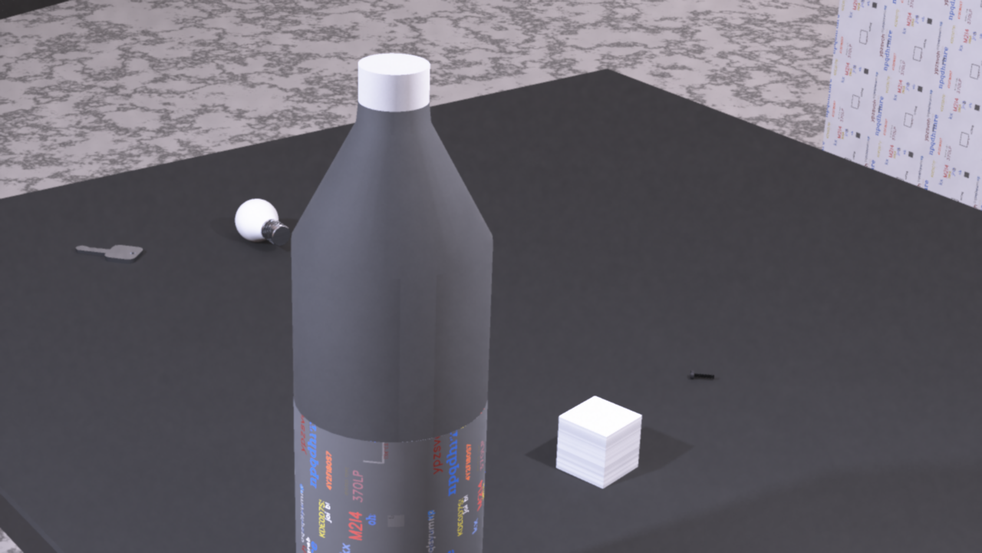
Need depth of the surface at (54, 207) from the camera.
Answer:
1.38 m.
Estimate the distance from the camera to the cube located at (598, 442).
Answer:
1.00 m.
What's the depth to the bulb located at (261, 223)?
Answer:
1.30 m.
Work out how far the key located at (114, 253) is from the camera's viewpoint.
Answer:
1.29 m.
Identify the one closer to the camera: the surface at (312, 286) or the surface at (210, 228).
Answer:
The surface at (312, 286).
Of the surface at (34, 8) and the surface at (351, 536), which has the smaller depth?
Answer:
The surface at (351, 536).
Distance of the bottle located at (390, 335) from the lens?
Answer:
0.72 m.
